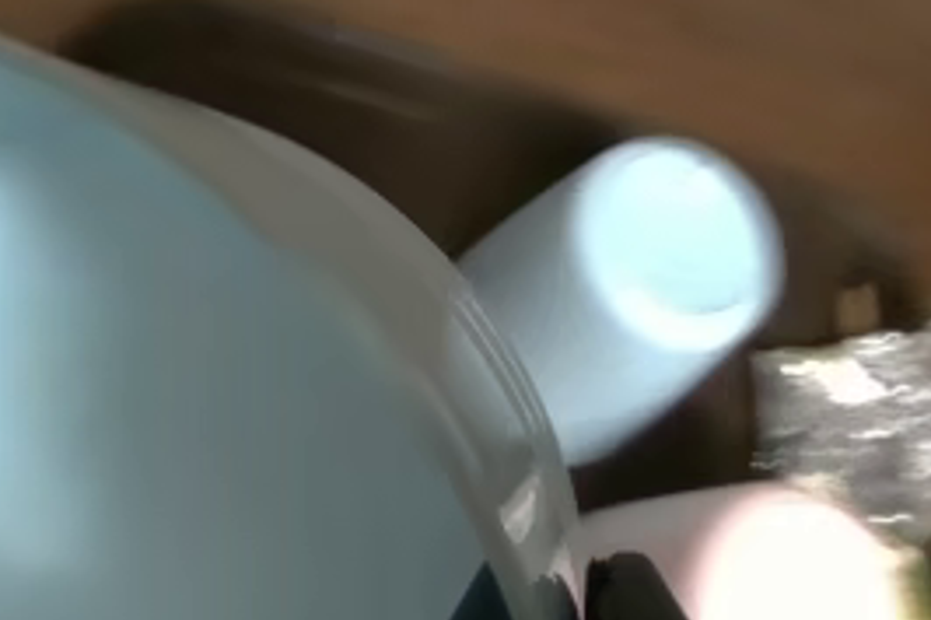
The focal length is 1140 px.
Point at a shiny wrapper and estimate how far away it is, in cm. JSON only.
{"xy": [890, 411], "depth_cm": 35.6}
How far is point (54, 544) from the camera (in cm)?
12.1
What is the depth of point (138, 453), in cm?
11.8
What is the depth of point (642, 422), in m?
0.32
